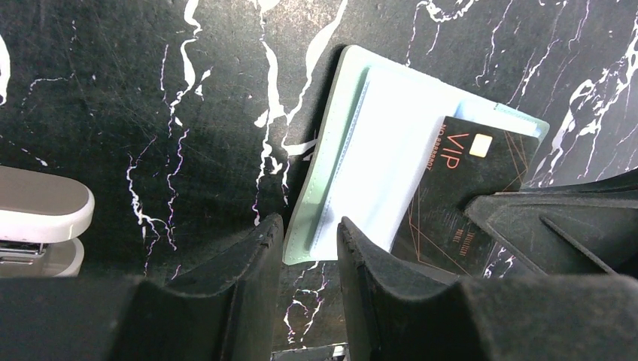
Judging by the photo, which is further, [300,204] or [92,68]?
[300,204]

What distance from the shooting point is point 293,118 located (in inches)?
5.44

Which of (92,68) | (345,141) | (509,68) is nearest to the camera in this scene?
(92,68)

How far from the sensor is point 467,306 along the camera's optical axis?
3.2 centimetres

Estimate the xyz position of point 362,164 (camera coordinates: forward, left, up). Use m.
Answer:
(0.158, -0.024, 0.009)

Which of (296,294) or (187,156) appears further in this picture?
(296,294)

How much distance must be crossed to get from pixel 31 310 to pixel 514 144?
19.1 cm

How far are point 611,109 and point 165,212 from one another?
0.30 meters

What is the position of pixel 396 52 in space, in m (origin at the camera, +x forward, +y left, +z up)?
(0.145, -0.037, 0.059)

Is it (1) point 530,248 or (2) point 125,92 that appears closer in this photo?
(2) point 125,92

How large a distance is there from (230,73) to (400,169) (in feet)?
0.31

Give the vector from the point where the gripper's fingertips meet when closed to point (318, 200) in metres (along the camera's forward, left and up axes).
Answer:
(0.007, -0.005, 0.010)

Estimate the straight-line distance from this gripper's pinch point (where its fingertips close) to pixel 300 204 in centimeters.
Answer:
1.0

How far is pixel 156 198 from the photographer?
12.9 centimetres

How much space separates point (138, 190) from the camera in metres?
0.12

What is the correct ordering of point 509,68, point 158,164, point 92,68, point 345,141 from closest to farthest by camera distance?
point 92,68, point 158,164, point 345,141, point 509,68

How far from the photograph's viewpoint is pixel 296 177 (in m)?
0.15

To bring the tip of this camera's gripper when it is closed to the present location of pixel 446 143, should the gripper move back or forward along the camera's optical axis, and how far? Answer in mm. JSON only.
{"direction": "forward", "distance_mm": 19}

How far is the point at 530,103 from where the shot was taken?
0.20 m

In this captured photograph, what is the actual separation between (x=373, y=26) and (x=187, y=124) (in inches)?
3.37

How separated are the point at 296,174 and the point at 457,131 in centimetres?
8.5

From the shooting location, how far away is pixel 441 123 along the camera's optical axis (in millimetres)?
166

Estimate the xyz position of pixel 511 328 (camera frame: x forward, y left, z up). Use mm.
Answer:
(30, -19, -14)

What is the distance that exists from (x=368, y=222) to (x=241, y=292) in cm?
11.5

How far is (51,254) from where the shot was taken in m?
0.11

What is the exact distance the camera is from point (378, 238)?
0.601 feet

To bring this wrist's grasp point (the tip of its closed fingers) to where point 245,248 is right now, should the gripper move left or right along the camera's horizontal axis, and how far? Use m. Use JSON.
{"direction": "left", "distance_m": 0.019}
